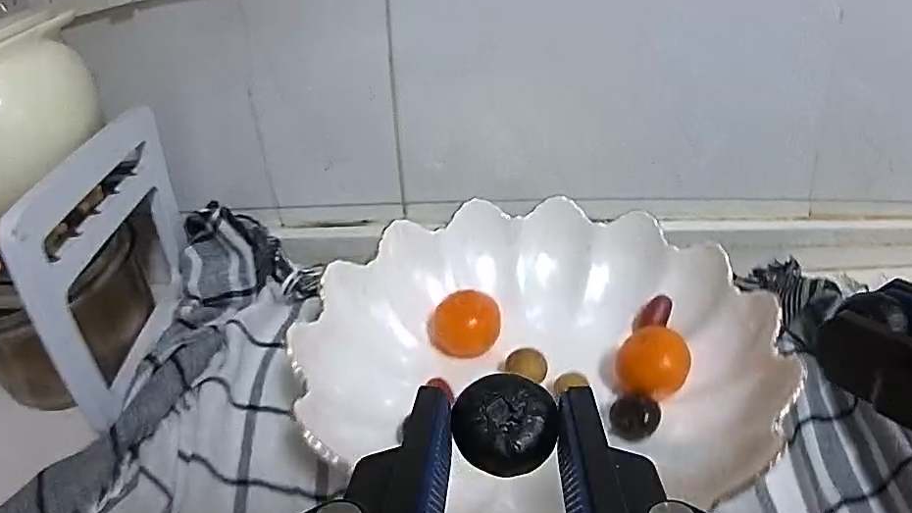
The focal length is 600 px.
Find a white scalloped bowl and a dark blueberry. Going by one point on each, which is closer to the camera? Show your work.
White scalloped bowl: at (567, 280), depth ≈ 43.7 cm
Dark blueberry: at (501, 417), depth ≈ 11.9 cm
Depths: 11.9 < 43.7
Closer to the camera: dark blueberry
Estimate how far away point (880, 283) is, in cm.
46.2
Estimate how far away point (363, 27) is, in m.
0.391
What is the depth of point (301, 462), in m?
0.326
